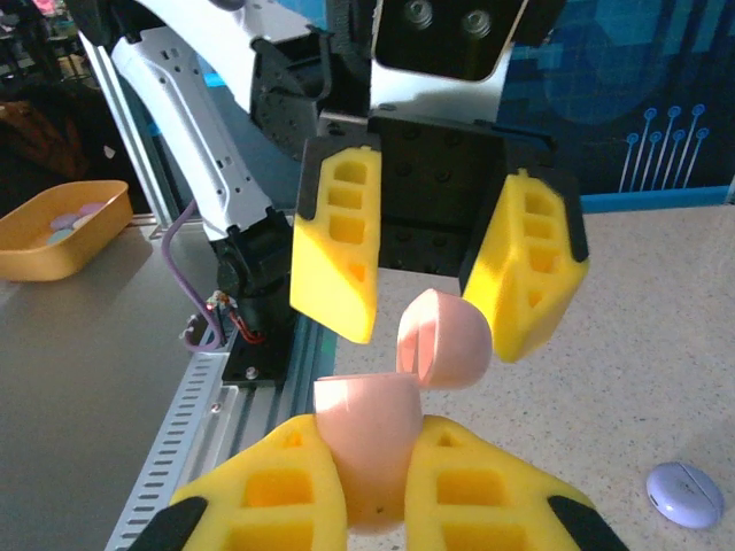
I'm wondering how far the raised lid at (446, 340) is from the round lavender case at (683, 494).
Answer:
35.9cm
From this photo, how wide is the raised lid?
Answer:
2.2cm
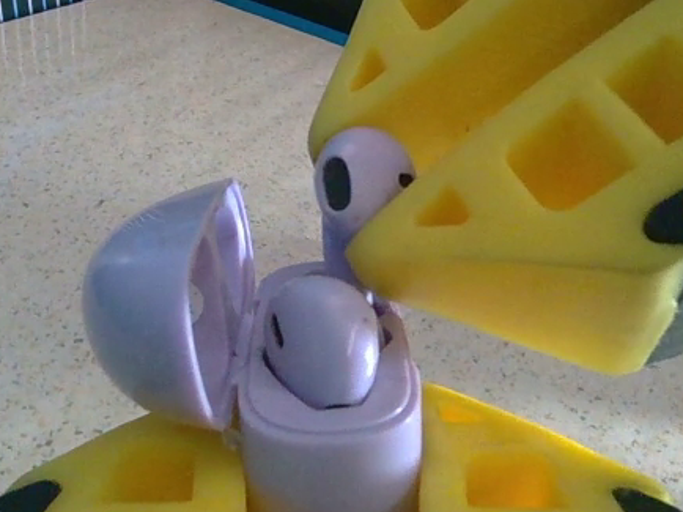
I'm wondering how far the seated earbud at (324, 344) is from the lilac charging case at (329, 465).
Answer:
1.2cm
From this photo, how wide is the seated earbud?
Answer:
1.3cm
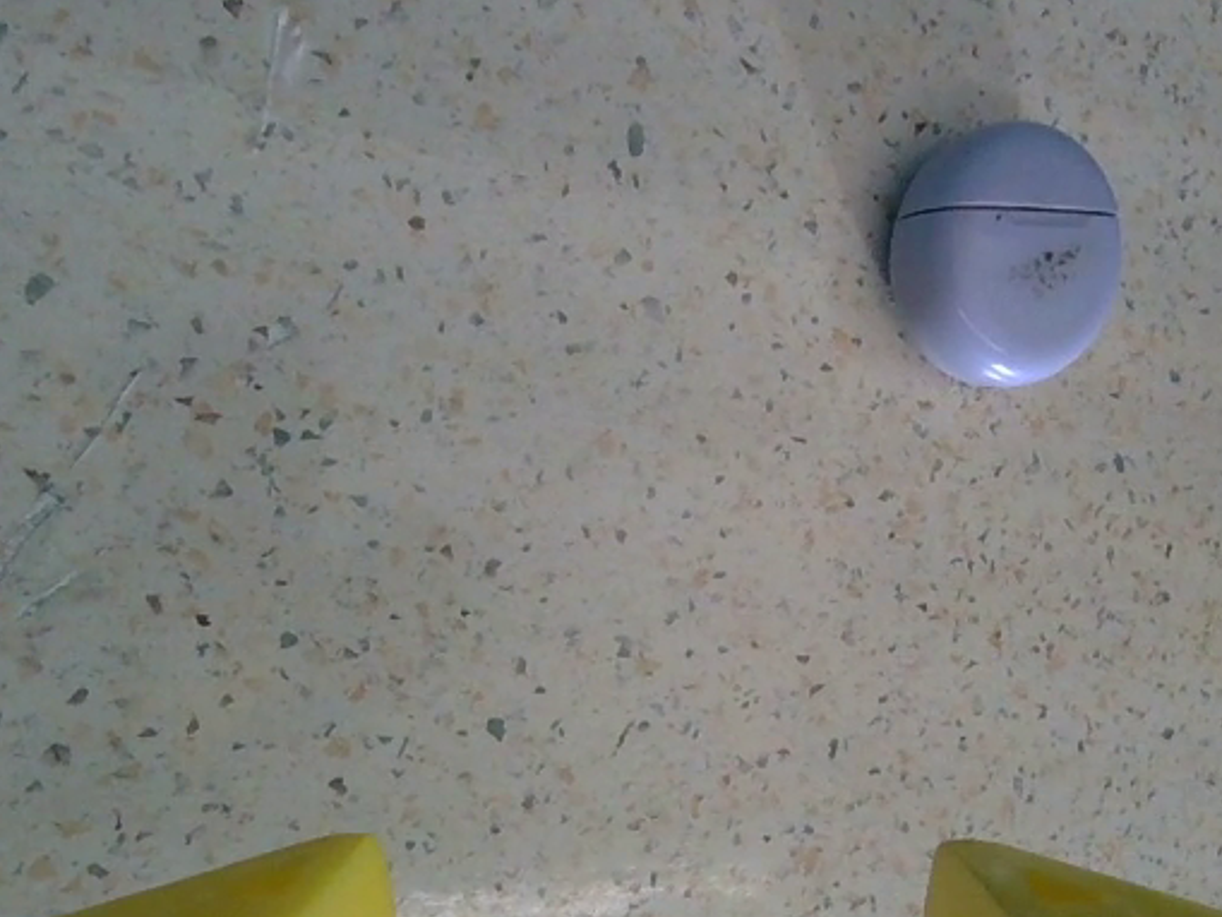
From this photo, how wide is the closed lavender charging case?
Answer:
4.6cm
